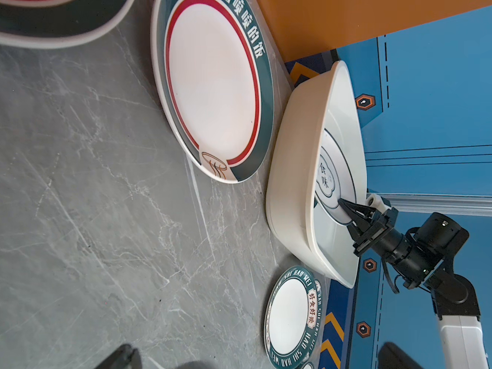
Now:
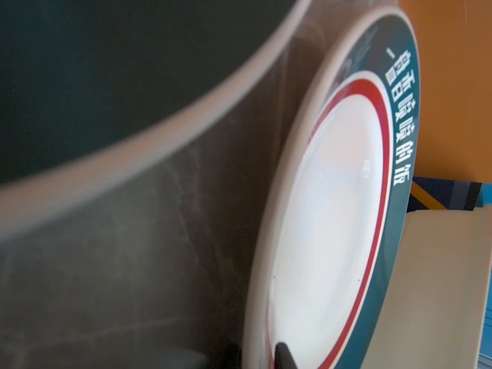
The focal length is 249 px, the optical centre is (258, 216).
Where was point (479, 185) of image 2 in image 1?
[335, 51]
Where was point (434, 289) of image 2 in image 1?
[303, 119]
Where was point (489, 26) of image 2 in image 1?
out of view
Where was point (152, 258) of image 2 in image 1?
[123, 76]
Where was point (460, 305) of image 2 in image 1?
[313, 121]
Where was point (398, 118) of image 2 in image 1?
[233, 12]
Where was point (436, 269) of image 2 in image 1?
[305, 109]
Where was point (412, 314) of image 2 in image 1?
[293, 138]
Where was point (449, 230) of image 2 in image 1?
[314, 85]
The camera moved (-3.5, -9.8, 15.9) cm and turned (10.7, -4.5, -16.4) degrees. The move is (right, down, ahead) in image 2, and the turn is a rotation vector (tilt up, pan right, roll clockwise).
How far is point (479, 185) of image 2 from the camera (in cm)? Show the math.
Match in image 1: (335, 51)
Lens distortion: small, but non-square pixels can throw off triangulation
Depth ≈ 29.4 cm
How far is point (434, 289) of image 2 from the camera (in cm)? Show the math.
Match in image 1: (303, 119)
Lens distortion: small, but non-square pixels can throw off triangulation
Depth ≈ 22.4 cm
